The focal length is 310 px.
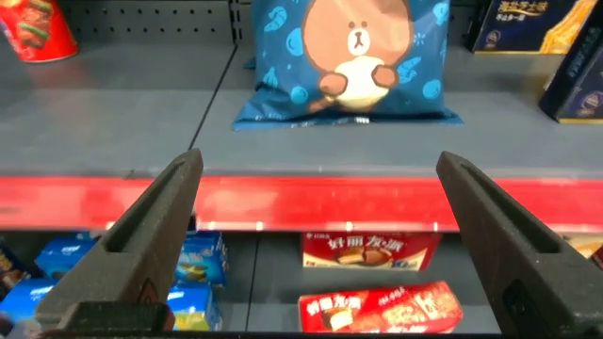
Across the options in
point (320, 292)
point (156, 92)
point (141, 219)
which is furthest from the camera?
point (320, 292)

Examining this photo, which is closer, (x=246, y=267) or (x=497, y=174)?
(x=497, y=174)

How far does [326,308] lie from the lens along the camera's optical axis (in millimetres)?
484

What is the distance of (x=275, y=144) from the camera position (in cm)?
26.9

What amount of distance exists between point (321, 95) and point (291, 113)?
0.033m

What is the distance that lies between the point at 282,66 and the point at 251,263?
0.466 metres

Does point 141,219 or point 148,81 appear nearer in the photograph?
point 141,219

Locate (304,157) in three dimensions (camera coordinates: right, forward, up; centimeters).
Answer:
(0.4, 25.5, 1.0)

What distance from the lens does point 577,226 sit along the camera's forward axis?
260 millimetres

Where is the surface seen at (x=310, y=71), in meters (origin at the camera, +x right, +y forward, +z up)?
(0.010, 0.269, 0.086)

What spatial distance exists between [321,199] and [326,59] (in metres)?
0.120

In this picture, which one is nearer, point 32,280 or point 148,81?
point 148,81

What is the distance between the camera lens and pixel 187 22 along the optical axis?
448mm

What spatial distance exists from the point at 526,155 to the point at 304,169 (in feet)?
0.623

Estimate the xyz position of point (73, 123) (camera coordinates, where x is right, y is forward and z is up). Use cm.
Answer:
(-21.4, 29.1, 4.3)

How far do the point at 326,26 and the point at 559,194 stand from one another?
23.5 centimetres

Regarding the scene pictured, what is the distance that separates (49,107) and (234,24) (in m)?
0.260

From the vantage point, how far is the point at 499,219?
0.087m

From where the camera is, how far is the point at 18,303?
0.441m

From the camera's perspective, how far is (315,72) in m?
0.270

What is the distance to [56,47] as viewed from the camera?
0.397m

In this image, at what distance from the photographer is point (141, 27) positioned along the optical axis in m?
0.450

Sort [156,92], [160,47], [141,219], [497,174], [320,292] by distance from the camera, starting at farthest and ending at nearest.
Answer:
[320,292], [160,47], [156,92], [497,174], [141,219]
